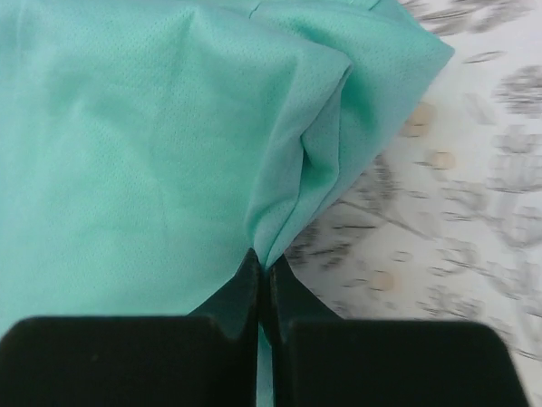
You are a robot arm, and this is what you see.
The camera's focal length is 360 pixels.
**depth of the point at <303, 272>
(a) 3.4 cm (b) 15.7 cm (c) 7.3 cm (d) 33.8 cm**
(b) 15.7 cm

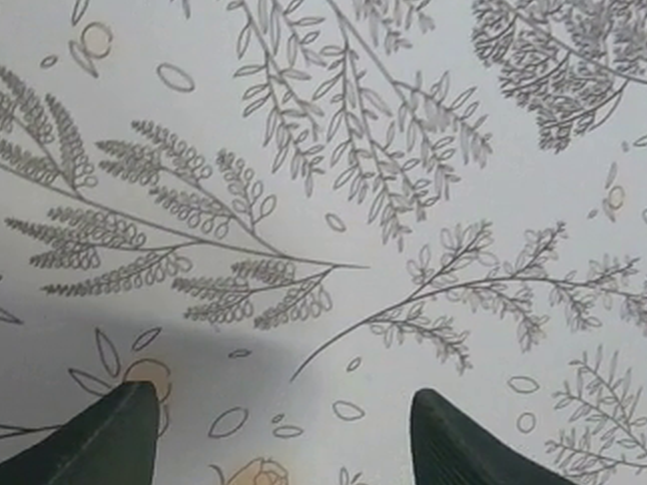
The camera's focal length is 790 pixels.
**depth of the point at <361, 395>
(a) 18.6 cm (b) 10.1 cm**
(a) 18.6 cm

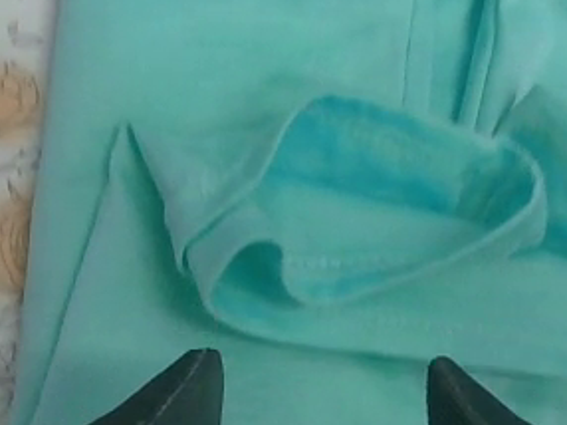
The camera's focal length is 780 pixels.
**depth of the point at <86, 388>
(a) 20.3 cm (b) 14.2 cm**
(a) 20.3 cm

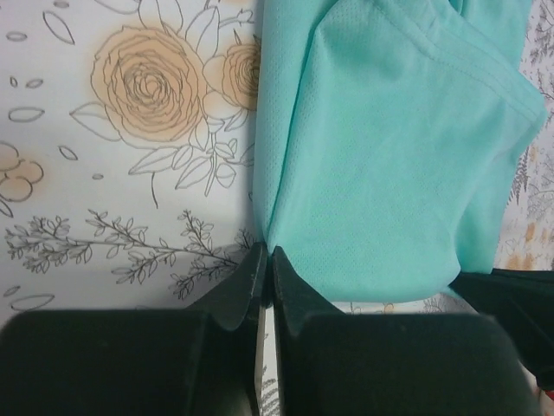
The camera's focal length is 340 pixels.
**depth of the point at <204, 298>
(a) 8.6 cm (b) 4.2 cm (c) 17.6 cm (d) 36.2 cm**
(a) 8.6 cm

